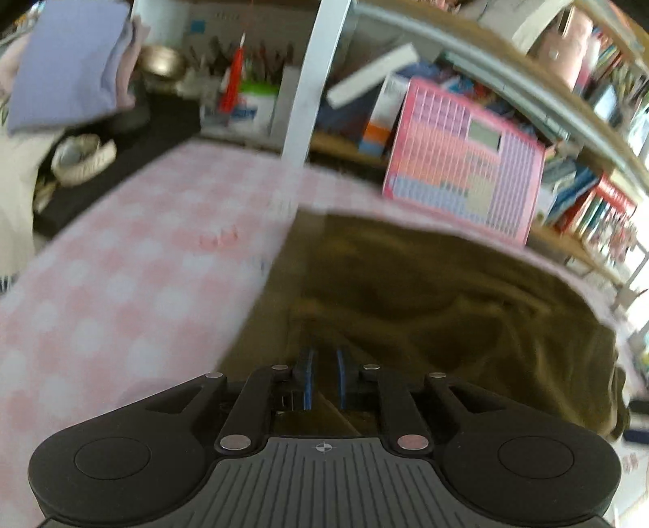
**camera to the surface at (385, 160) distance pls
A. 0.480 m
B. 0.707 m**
A

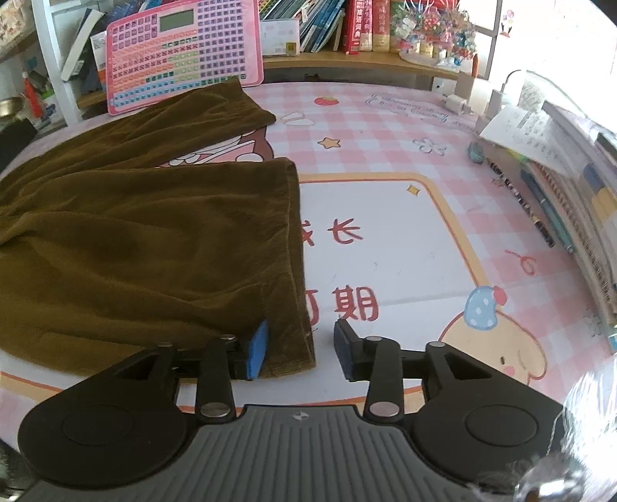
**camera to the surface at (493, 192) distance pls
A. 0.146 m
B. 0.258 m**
B

